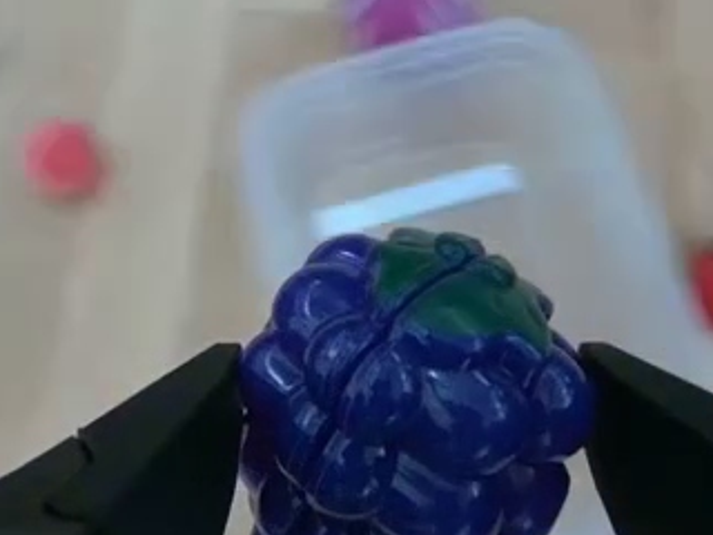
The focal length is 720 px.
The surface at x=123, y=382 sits 27.1 cm from the camera.
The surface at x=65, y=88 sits 30.4 cm from the camera.
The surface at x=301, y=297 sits 9.6 cm from the camera.
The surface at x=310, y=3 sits 31.2 cm from the camera.
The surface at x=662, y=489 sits 8.3 cm from the camera.
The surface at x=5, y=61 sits 30.9 cm from the camera.
